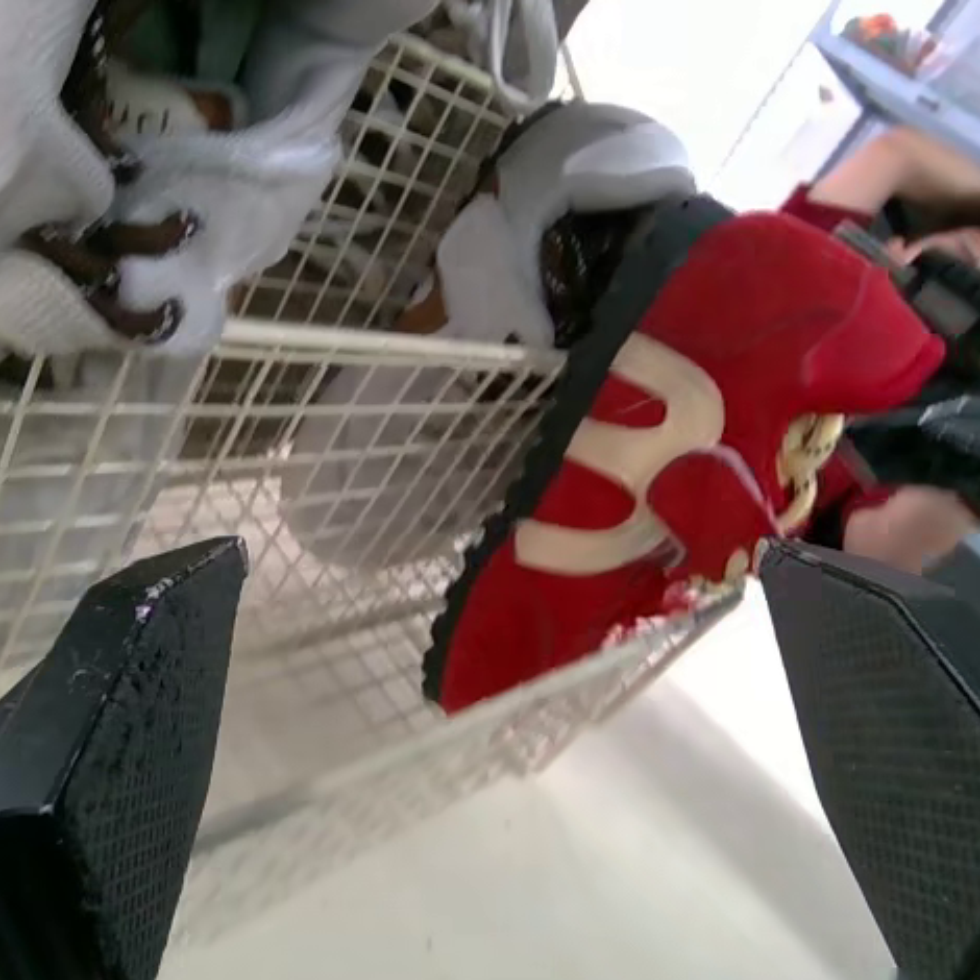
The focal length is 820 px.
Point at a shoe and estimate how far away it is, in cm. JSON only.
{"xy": [743, 332], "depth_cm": 18.6}
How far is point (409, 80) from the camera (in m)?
0.204
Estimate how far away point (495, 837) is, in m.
0.277
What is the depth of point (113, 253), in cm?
10.9
